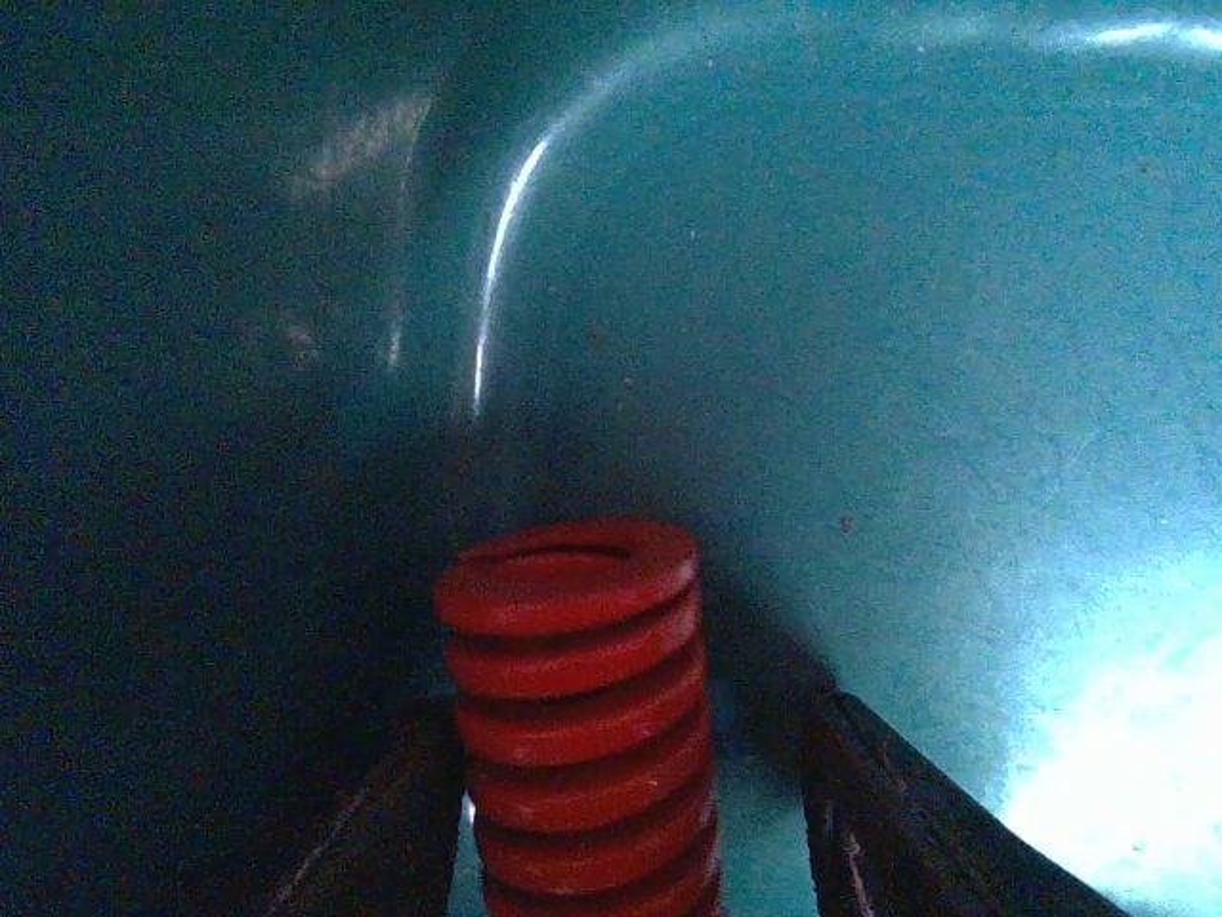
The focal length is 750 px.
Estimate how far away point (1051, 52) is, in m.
0.074
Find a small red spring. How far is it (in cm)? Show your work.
Position in the image: (575, 650)
Opposite edges: (460, 734), (710, 713)
Apparent span = sqrt((710 - 460)^2 + (734 - 713)^2) = 251 px
Real span ≈ 2.7 cm
Distance from the camera = focal length * real span / apparent span = 750 * 2.7 / 251 = 8.1 cm
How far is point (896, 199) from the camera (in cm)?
8.0
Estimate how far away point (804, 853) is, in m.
0.099
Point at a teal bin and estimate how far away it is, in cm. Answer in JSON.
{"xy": [837, 287], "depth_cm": 8.4}
